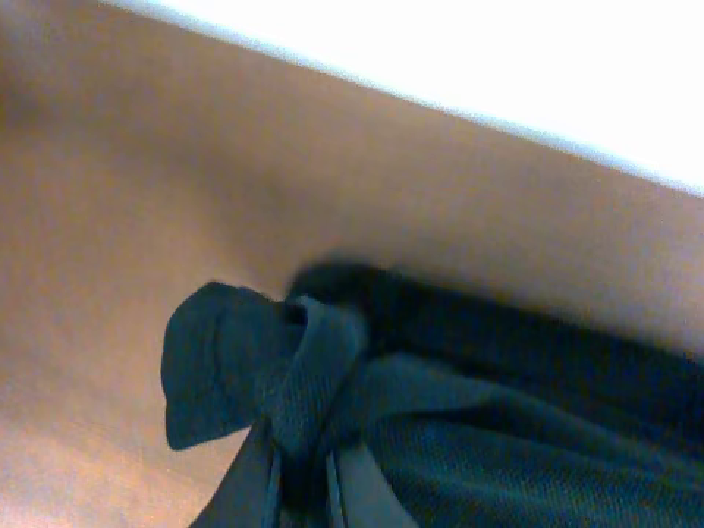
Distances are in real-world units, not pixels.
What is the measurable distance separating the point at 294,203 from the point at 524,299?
236 millimetres

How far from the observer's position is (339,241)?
1.487ft

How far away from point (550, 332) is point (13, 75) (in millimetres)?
594

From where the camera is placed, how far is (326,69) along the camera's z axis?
1.653ft

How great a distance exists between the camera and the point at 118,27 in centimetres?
51.2

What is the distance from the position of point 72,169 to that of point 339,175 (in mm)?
261

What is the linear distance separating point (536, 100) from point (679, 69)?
0.109 meters

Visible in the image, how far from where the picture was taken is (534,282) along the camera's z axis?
470mm

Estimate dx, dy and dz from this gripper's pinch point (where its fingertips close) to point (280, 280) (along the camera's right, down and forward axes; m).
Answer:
(-0.055, -0.019, 0.333)

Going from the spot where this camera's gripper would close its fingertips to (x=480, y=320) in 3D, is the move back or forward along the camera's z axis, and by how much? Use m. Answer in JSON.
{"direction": "forward", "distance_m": 0.343}

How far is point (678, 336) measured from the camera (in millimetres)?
473

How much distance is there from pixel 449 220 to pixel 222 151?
0.779 feet

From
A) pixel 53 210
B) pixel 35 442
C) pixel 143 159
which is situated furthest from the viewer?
pixel 143 159

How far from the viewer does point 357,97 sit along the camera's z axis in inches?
20.60

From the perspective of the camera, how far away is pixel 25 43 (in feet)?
1.588

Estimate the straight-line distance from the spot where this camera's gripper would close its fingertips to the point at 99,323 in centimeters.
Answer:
35.7

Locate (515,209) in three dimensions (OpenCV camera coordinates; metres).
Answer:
(0.165, -0.056, 0.500)

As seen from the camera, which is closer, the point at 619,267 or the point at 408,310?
the point at 408,310

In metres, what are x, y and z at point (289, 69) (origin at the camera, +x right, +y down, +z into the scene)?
(-0.069, -0.213, 0.517)

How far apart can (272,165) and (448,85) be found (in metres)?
0.192

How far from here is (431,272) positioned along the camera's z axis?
45.7cm

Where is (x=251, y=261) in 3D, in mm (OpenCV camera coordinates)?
(-92, -2, 431)

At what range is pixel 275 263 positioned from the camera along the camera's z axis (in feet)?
1.425

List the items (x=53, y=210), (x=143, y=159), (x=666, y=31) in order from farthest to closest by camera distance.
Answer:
(x=143, y=159)
(x=53, y=210)
(x=666, y=31)

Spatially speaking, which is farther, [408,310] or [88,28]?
[88,28]

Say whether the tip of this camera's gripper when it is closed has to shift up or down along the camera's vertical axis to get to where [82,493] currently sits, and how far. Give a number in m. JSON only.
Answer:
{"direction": "down", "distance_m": 0.139}

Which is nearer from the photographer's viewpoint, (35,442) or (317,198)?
(35,442)
